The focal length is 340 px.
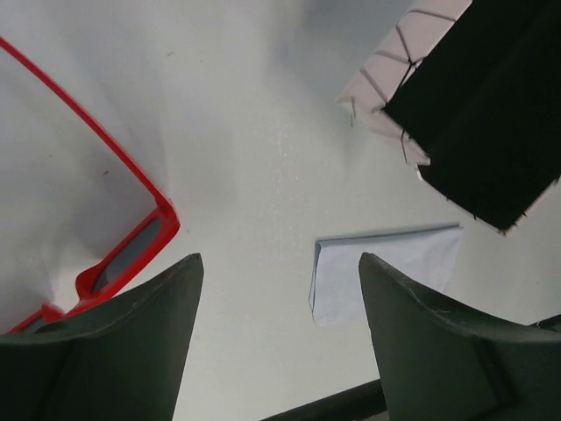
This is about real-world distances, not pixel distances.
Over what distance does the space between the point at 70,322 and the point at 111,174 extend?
0.409 ft

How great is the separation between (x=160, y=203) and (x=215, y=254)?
0.06 metres

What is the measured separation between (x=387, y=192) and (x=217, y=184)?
0.13 meters

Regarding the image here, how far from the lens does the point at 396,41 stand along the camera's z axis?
14.9 cm

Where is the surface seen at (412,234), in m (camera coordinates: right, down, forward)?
(0.105, 0.017, 0.278)

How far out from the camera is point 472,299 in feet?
1.10

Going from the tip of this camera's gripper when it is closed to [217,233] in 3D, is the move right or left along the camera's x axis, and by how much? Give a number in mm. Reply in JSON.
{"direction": "left", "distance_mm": 40}

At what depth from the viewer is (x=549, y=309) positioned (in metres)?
0.39

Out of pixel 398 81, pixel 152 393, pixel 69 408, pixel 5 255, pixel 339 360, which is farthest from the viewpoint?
pixel 339 360

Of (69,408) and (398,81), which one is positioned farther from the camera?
(398,81)

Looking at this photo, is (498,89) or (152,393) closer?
(152,393)

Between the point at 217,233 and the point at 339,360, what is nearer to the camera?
the point at 217,233

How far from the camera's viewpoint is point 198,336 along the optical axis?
0.24m

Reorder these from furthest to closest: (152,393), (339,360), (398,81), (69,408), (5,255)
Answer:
(339,360) → (5,255) → (398,81) → (152,393) → (69,408)

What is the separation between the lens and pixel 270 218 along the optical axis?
228mm

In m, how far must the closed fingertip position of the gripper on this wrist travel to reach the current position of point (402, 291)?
0.06

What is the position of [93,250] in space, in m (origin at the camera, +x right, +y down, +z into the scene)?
(-0.108, 0.021, 0.193)

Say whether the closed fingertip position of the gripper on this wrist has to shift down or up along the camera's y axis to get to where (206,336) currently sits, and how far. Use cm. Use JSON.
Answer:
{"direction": "down", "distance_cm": 6.8}

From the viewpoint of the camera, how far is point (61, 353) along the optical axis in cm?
5.6

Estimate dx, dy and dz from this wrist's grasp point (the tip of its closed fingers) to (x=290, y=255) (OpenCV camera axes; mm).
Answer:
(7, 12, 93)

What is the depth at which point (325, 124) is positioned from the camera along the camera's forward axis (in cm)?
22.2

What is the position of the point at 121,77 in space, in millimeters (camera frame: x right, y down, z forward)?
(-83, -69, 173)

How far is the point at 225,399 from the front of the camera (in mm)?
262

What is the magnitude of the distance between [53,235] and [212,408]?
17.2cm

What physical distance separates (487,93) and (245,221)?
148 millimetres

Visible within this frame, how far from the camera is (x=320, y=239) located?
248mm

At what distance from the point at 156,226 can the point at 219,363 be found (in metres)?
0.12
